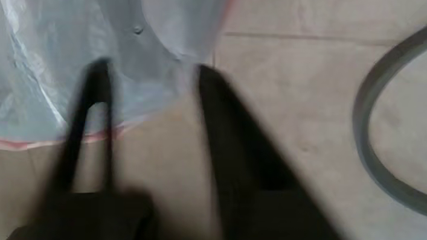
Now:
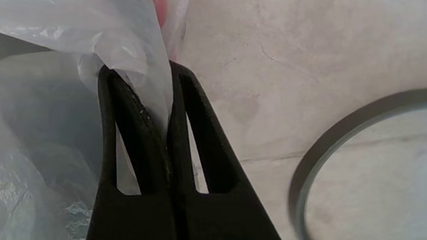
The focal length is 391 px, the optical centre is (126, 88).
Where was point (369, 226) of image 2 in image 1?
out of view
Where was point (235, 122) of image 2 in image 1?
out of view
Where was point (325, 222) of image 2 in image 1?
[391, 126]
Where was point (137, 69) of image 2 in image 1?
out of view
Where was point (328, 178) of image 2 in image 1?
[413, 78]
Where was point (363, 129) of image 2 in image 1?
out of view
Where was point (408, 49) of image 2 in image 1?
out of view
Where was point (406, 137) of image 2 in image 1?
out of view
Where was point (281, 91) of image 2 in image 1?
out of view
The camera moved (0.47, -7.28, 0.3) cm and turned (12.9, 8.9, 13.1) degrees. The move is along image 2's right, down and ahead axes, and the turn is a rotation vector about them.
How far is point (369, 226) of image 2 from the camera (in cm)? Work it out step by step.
In image 1: out of view, so can't triangulate
Depth: about 42.6 cm
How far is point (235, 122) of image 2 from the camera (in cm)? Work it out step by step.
In image 1: out of view, so can't triangulate
Depth: about 39.5 cm
